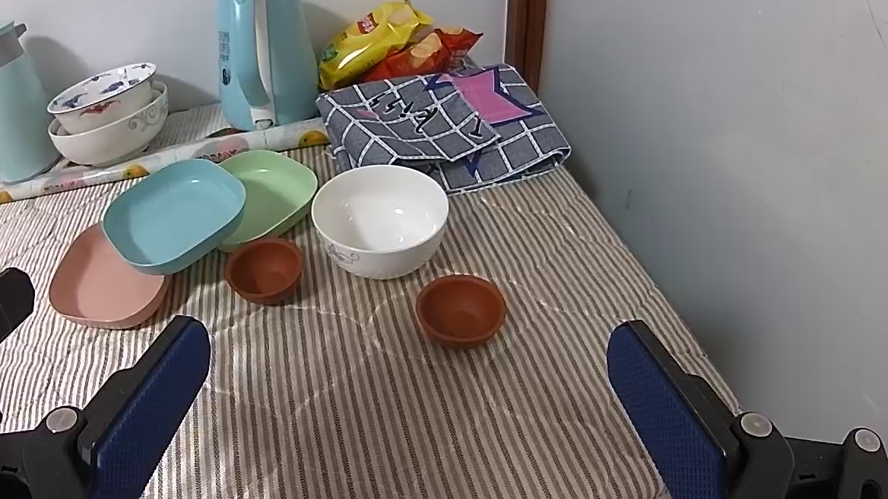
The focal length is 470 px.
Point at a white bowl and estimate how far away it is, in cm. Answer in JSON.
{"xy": [381, 219], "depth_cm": 45.7}
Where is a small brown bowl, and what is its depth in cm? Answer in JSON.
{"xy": [461, 312], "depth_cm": 38.0}
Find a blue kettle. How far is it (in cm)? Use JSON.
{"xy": [267, 58], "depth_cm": 55.9}
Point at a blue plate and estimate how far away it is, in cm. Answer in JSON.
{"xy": [169, 219], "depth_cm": 43.5}
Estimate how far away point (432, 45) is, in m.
0.598
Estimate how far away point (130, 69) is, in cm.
63.2
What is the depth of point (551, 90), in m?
0.776
